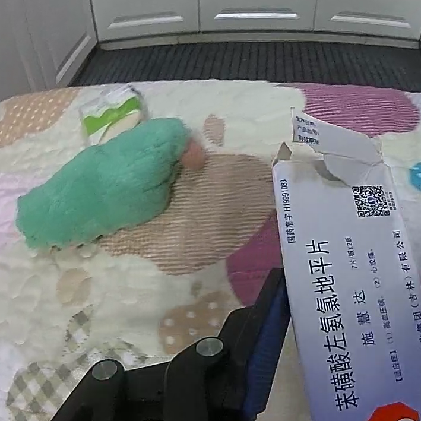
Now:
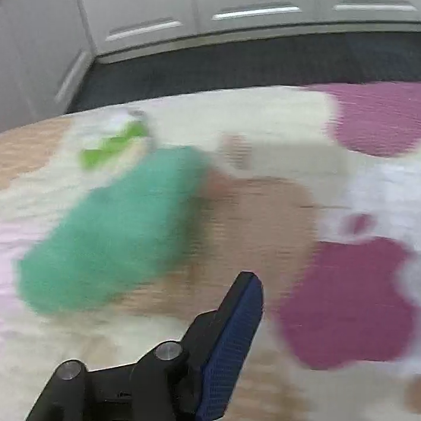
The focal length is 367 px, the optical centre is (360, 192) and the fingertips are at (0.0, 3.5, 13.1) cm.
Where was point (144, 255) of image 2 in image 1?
[130, 203]
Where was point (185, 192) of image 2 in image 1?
[169, 153]
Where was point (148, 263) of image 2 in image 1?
[132, 210]
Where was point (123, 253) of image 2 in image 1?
[111, 201]
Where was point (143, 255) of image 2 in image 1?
[129, 203]
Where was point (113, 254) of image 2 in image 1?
[102, 201]
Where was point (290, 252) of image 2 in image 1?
[251, 215]
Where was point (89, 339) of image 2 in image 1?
[71, 271]
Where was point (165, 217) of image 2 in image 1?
[151, 171]
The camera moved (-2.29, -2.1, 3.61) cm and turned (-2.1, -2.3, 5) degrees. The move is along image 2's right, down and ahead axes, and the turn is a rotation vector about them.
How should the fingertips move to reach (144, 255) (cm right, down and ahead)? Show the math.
Match in image 1: (130, 203)
Lens distortion: too large to triangulate
Depth: about 15.5 cm
Right of the camera: about -10.5 cm
Down from the camera: about 3.0 cm
Offset = (right, down, depth) - fingertips = (-10.5, 3.0, 15.5) - (0.0, 3.5, 13.1) = (-10.5, -0.5, 2.4) cm
Would closing now pinch that exact spot? no
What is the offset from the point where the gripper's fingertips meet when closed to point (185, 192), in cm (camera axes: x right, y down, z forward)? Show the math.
Match in image 1: (169, 153)
Lens distortion: large, but it mostly cancels out here
With the camera's turn undone = (169, 153) rotated by (2.1, 2.3, -5) degrees = (183, 156)
Disparity in y = 156 - 192 = -36 px
Pixels from centre = 156 - 192 = -36 px
Depth = (focal length * move down - pixels from centre * move ahead) / disparity = (367 * (-2.1) - (-36) * 3.61) / (-36) = (-770.7 - (-129.96)) / (-36) = -640.74 / (-36) = 17.8 cm
Right of the camera: about -9.2 cm
Down from the camera: about 0.0 cm
Offset = (right, down, depth) - fingertips = (-9.2, 0.0, 17.8) - (0.0, 3.5, 13.1) = (-9.2, -3.5, 4.7) cm
Would closing now pinch that exact spot? no
